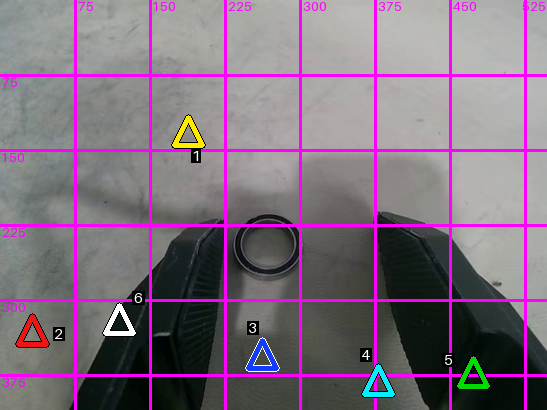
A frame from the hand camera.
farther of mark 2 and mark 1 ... mark 1
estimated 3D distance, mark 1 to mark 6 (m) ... 0.081
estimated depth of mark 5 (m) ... 0.060
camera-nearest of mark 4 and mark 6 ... mark 6
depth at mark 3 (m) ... 0.088
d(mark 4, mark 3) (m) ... 0.030
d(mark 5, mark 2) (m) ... 0.107
